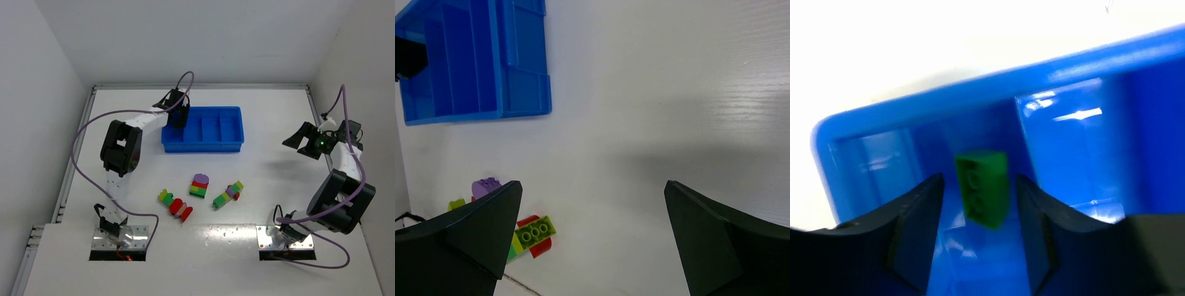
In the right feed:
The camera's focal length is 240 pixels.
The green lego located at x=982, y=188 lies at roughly 137 mm from the camera.
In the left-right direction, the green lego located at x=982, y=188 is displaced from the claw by 3 mm to the right.
